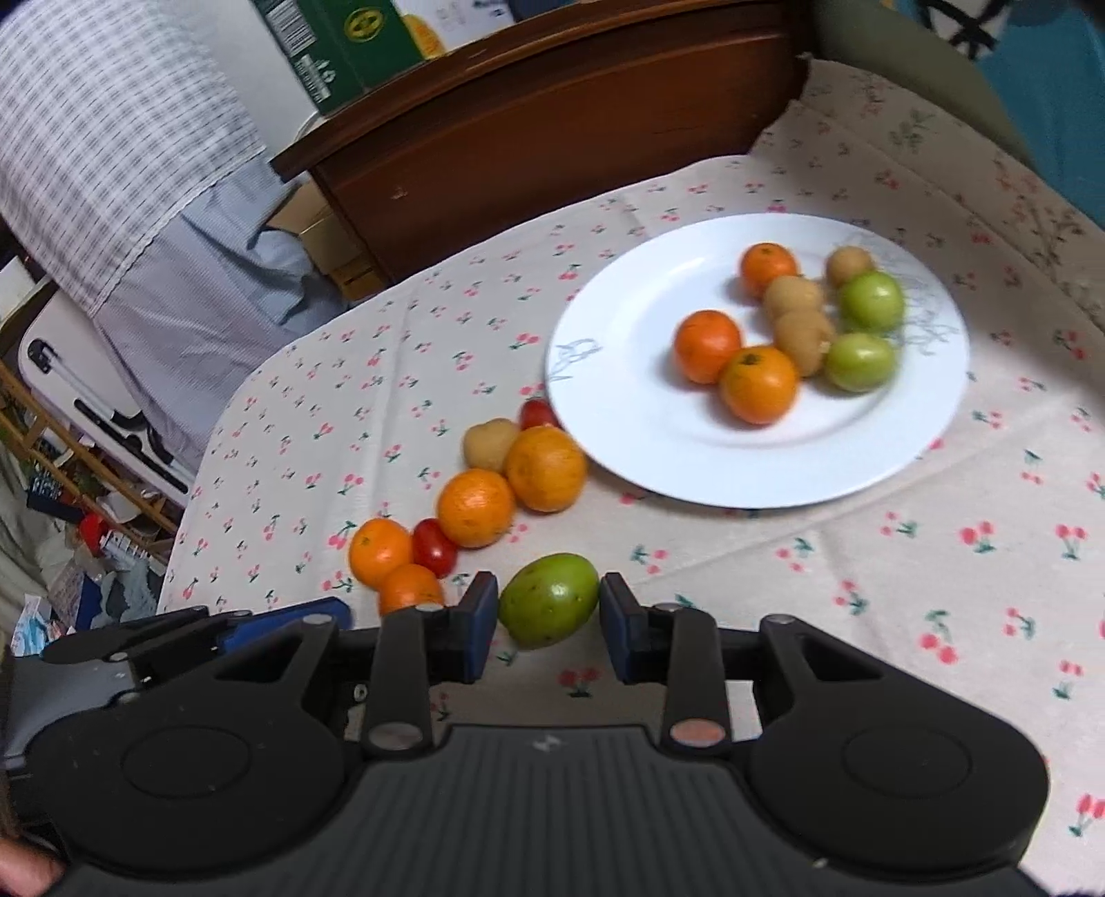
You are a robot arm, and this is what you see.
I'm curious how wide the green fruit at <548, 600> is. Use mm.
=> roughly 32 millimeters
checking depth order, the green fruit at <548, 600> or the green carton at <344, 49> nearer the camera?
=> Going with the green fruit.
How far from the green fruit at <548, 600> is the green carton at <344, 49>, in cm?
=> Estimated: 42.8 centimeters.
